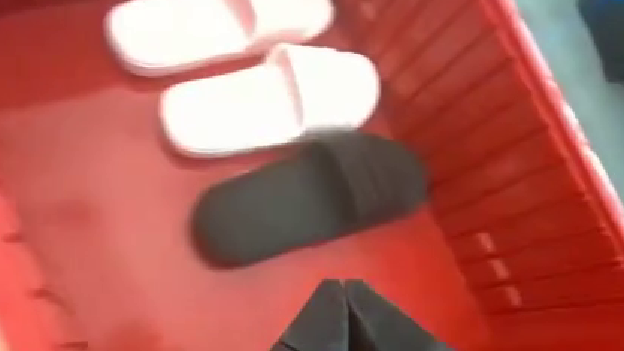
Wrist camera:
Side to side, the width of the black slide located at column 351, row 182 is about 10 cm.
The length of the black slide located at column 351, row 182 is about 26 cm.
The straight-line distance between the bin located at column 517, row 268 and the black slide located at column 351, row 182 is 19 cm.
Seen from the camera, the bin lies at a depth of 50 cm.
